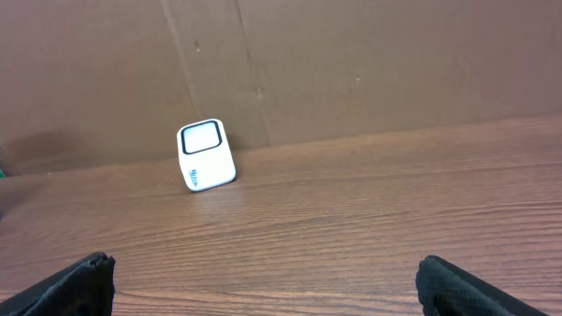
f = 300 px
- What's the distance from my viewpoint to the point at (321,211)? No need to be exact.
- 42 centimeters.
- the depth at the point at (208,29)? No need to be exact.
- 57 centimeters.
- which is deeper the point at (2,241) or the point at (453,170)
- The point at (2,241).
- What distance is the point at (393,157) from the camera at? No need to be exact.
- 51 centimeters.
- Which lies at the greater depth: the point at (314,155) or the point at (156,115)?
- The point at (156,115).
